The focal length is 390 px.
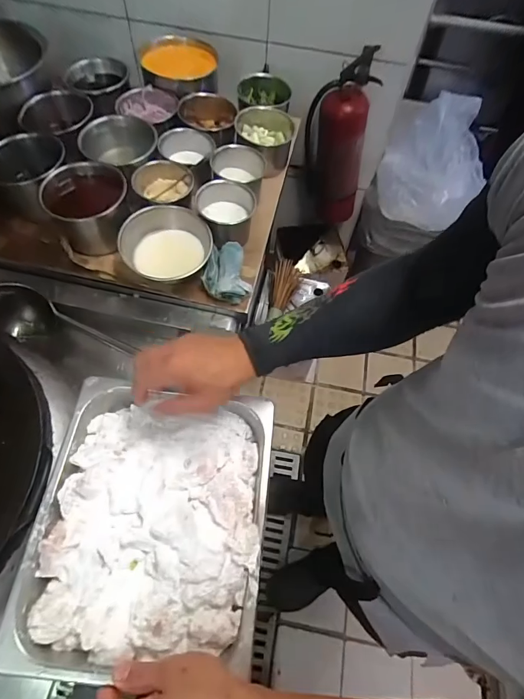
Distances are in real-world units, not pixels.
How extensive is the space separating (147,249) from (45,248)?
22.9cm

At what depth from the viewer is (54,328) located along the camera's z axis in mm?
752

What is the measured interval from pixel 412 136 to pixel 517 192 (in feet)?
3.415

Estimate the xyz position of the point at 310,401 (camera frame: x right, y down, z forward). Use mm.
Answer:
(188, 200, 1510)

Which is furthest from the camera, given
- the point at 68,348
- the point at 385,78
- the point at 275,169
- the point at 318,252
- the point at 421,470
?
the point at 318,252

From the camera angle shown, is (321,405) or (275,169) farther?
(321,405)

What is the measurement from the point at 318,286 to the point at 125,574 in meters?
1.064

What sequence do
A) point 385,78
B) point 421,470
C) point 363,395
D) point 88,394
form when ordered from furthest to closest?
point 363,395 → point 385,78 → point 88,394 → point 421,470

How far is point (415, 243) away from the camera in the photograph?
1274mm

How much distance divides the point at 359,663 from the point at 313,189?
147.2 cm

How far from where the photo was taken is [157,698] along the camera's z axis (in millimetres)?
355

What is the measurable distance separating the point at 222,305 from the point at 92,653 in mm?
548

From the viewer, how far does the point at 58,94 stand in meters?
0.847

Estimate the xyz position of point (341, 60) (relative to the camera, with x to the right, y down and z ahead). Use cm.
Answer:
(20.5, -73.9, 99.9)

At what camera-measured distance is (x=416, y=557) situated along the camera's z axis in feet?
1.108

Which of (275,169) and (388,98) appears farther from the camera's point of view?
(388,98)

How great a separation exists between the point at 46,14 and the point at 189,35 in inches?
19.16

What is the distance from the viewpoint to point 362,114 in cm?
104.9

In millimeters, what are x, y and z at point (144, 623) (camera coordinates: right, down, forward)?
(-127, 296, 422)

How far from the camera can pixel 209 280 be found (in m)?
0.735

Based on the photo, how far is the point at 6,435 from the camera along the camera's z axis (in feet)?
1.858

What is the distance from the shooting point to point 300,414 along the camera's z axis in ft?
4.924
